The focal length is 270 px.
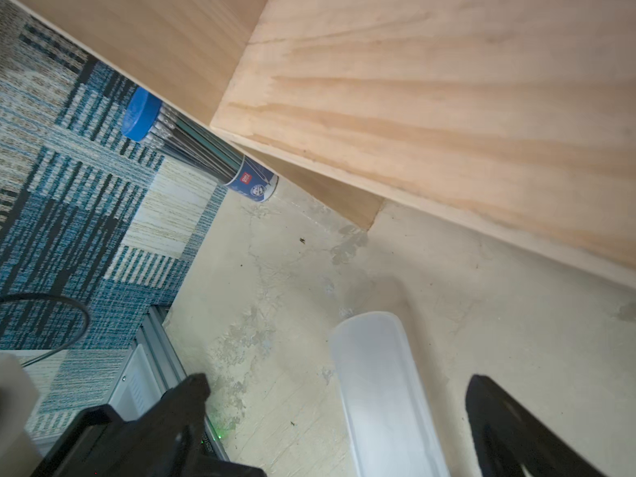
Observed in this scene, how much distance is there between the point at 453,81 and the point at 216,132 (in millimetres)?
146

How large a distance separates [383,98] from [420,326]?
0.23 m

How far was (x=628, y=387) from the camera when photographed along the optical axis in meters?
0.18

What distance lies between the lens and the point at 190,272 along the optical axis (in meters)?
0.57

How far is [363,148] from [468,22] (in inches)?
2.05

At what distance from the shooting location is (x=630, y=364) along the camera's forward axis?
0.18 meters

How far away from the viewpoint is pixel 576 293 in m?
0.20

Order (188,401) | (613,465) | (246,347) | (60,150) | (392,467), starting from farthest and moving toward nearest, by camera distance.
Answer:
(60,150), (246,347), (392,467), (613,465), (188,401)

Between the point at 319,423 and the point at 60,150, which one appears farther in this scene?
the point at 60,150

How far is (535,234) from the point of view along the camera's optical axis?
0.203 ft

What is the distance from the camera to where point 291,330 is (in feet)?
1.22

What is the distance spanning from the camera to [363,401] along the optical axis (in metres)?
0.27

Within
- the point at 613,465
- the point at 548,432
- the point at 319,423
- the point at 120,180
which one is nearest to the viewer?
the point at 548,432

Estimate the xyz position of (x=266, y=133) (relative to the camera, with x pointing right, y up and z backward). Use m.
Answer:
(-0.025, 0.049, -0.141)

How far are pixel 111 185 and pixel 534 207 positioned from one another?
606 mm

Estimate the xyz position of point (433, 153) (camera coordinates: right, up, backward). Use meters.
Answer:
(0.037, 0.025, -0.085)

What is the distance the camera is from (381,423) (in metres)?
0.25

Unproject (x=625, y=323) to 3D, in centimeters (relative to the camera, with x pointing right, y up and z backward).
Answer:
(22.5, -5.8, -18.4)

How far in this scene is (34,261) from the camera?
1.561 feet

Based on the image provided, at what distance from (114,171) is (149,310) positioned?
0.28 metres

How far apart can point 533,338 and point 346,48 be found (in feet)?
0.81

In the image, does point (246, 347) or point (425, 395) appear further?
point (246, 347)

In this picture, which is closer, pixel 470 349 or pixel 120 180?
pixel 470 349
